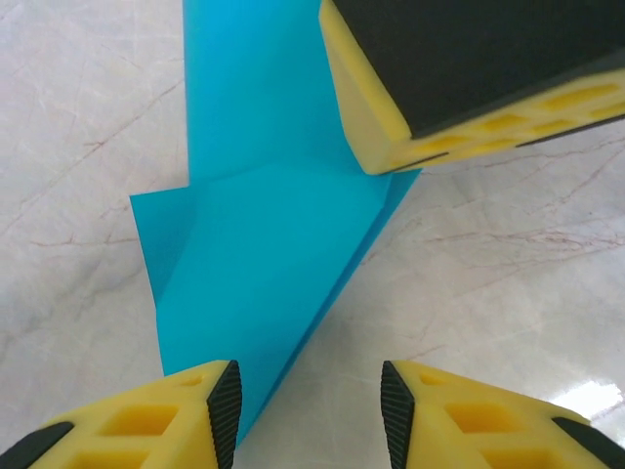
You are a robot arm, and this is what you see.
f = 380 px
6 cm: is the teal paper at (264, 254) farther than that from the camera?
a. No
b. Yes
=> b
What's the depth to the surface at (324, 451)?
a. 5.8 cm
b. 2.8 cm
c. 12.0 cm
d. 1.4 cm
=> c
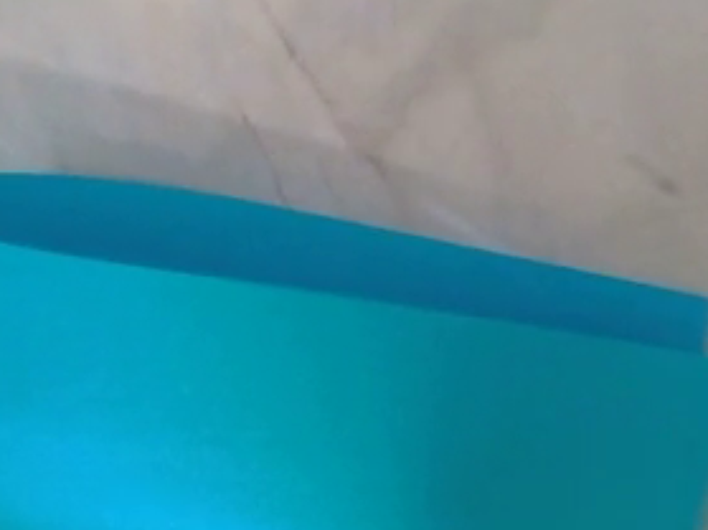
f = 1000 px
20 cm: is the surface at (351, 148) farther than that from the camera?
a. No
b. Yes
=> a
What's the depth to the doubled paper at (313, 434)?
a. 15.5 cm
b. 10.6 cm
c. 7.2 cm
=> b
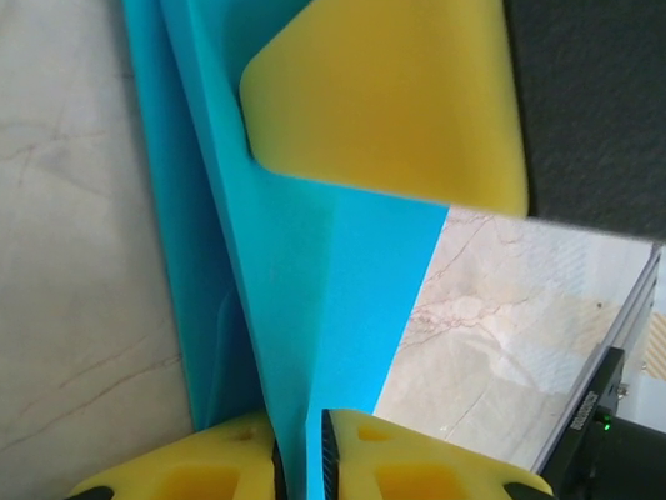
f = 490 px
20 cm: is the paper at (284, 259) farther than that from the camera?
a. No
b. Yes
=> a
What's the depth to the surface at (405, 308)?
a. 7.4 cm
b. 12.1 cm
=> b
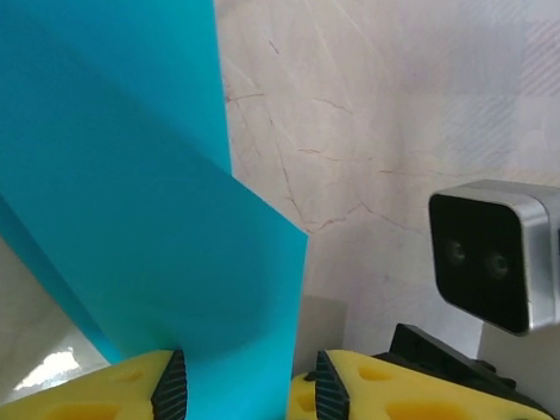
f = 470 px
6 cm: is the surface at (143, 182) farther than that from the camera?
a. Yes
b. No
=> a
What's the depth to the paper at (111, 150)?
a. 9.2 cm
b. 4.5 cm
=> a
